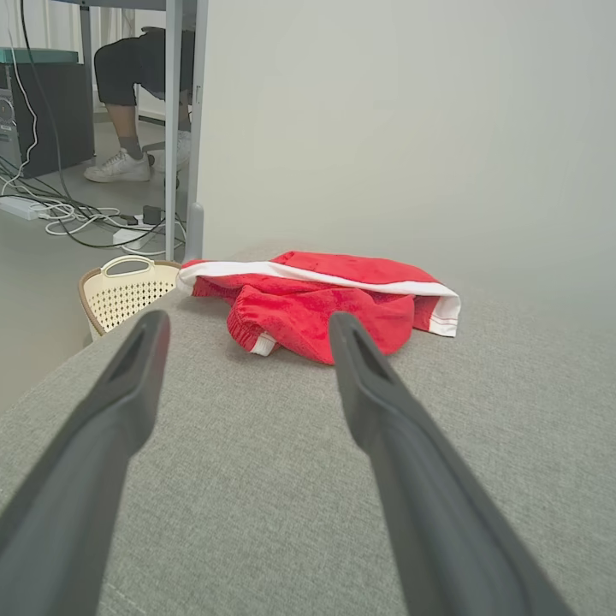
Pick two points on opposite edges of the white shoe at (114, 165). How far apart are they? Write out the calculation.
Physical span ≈ 27.1 cm
Edge pixels: (89, 166), (148, 164)
Span in pixels = √((148 - 89)² + (166 - 164)²) = 59 px
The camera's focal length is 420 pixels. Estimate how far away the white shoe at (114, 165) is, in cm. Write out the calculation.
Distance from the camera = focal length × physical span / span in pixels = 420 × 27.1 / 59 = 192.9 cm
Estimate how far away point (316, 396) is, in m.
0.305
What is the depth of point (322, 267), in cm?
41.7
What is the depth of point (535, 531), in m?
0.227
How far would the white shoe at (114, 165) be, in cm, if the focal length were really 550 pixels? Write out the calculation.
Distance from the camera = focal length × physical span / span in pixels = 550 × 27.1 / 59 = 252.6 cm
